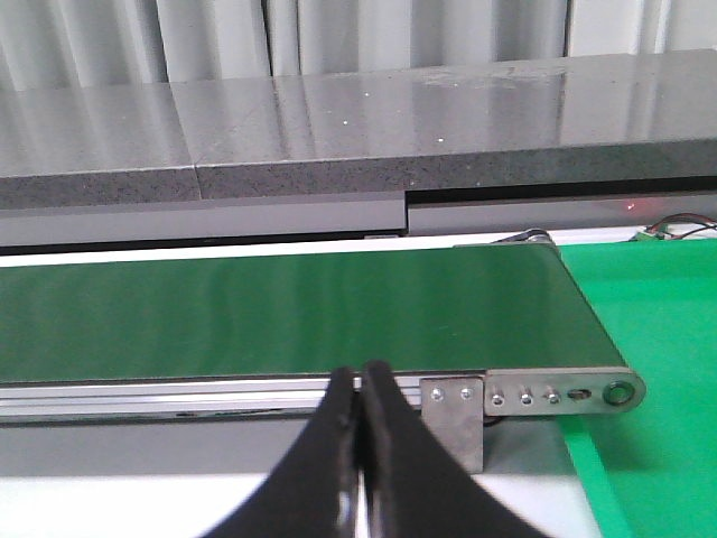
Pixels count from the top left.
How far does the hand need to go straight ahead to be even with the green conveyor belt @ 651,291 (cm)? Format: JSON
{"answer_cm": 33.2}
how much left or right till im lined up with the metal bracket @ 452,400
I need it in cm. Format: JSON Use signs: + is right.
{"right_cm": 4.8}
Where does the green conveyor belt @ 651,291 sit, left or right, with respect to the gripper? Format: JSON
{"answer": "right"}
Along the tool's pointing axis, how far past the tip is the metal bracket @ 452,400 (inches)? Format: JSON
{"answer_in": 6.0}
